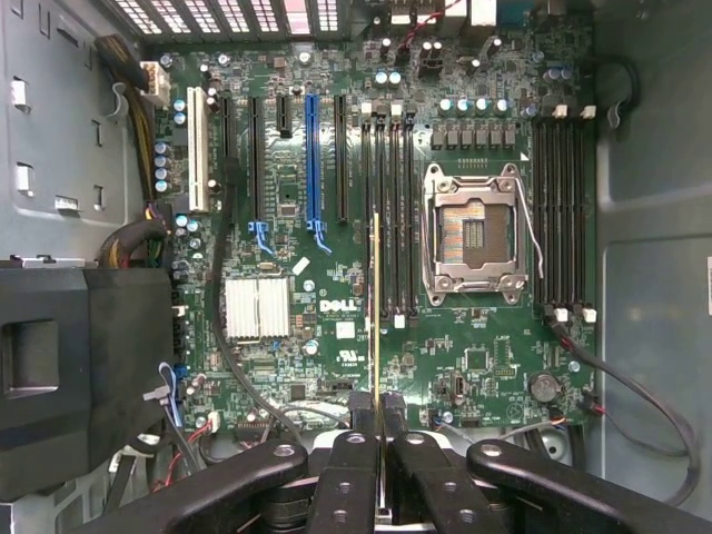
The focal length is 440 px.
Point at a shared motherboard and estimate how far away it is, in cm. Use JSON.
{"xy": [414, 227], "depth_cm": 32.0}
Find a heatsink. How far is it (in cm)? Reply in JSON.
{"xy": [256, 300], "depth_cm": 31.5}
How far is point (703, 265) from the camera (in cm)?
22.9
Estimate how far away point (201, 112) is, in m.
0.31
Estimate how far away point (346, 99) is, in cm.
31.9
